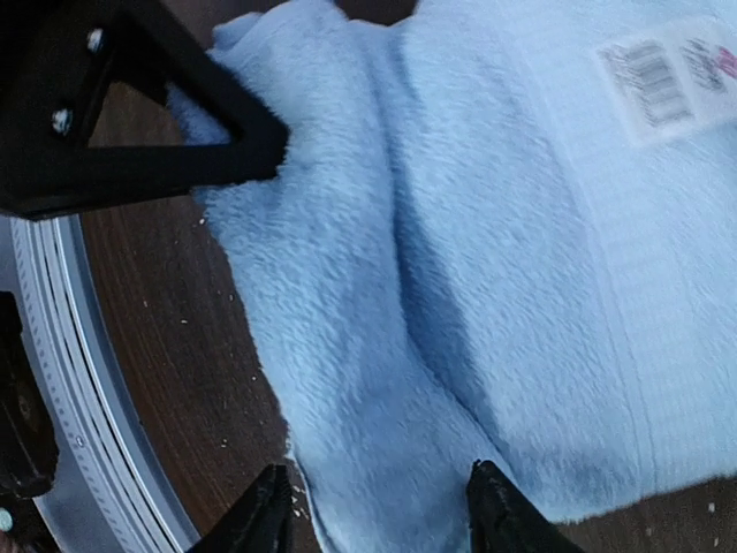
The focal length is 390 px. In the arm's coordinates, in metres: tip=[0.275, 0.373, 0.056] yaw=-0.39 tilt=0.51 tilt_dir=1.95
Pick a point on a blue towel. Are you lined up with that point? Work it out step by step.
Blue towel: pixel (477, 277)
Spot straight below the gripper: (420, 427)
Gap right in the picture ≈ 0.019 m
Gap up in the picture ≈ 0.052 m
Picture right, in the arm's axes = (cos(yaw), sin(yaw)) = (cos(-0.39), sin(-0.39)) = (0.925, -0.380)
Picture up, in the arm's axes = (-sin(yaw), cos(yaw)) = (0.380, 0.925)
Move = gap right × picture right + gap up × picture up = 0.019 × (0.925, -0.380) + 0.052 × (0.380, 0.925) = (0.037, 0.041) m
New position = tip + move = (0.275, 0.373) + (0.037, 0.041) = (0.312, 0.414) m
Length of the move = √(0.037² + 0.041²) = 0.055 m
Lined up (within 0.02 m)? 0.055 ≥ 0.02, so no
